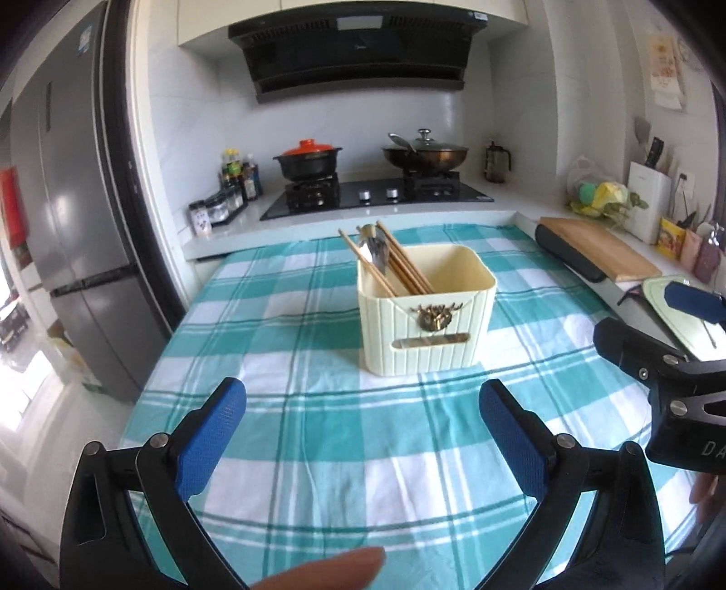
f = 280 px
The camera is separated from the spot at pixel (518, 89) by 722mm.
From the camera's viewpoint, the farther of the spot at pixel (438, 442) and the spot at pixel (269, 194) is the spot at pixel (269, 194).
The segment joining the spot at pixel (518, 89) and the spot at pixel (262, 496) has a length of 1335mm.
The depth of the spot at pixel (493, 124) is 1004mm.
